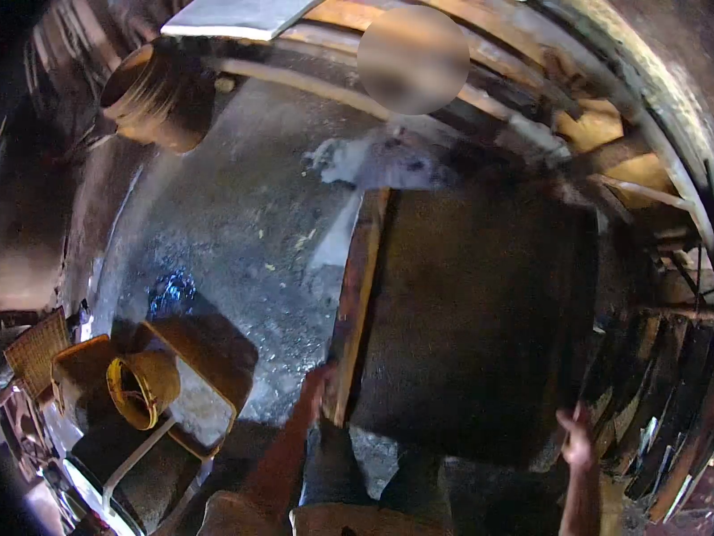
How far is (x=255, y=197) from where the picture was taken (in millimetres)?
1110

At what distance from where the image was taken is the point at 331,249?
3.610 feet

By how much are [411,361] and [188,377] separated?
2.793 feet

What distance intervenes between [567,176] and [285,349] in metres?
1.228

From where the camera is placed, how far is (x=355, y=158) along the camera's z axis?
1094 millimetres

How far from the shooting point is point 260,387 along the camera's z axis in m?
1.066

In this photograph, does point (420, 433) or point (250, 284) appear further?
point (250, 284)

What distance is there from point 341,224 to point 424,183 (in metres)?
0.376

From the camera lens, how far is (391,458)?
1.101 metres

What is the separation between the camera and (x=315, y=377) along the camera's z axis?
54.0 cm

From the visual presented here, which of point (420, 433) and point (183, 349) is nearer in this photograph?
point (420, 433)

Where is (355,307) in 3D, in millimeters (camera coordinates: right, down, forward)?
(-4, 77, 541)

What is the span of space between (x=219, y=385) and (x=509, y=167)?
1400mm

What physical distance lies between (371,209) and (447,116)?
560 mm

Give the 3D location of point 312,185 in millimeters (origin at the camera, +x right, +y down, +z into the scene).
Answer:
(-190, -343, 1108)

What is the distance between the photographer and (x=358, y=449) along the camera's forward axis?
99.4 cm

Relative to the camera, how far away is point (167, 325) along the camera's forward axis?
108.3 centimetres

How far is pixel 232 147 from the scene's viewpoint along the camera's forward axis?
1.105m

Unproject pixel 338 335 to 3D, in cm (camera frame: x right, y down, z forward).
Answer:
(-3.9, 13.7, 54.8)

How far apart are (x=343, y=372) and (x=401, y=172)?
0.843m
